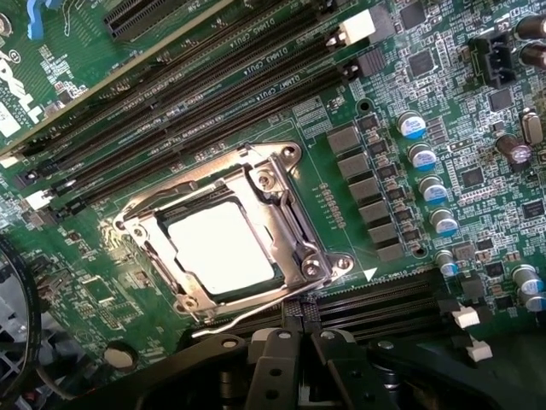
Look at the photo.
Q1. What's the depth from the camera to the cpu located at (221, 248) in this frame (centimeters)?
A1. 15.2 cm.

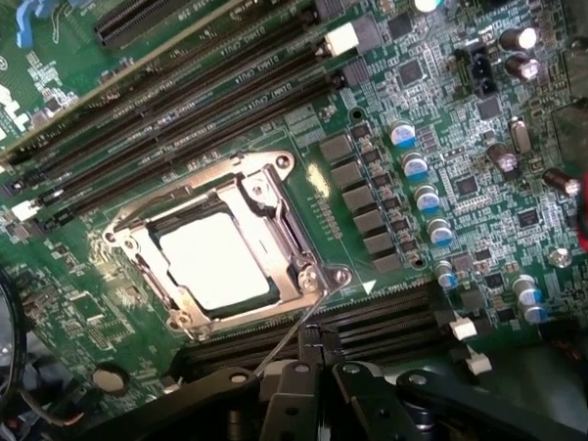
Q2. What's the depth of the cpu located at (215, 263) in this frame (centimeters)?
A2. 16.7 cm.

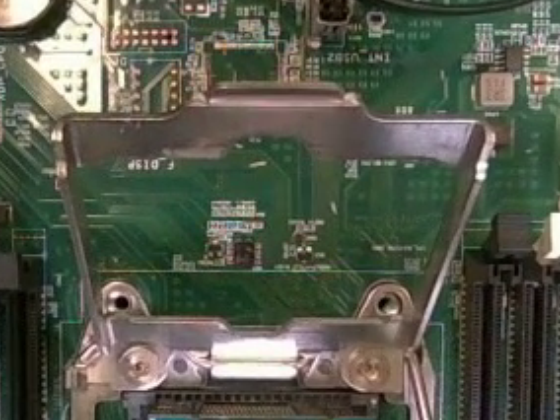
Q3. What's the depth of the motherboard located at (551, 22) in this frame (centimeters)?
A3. 17.0 cm.

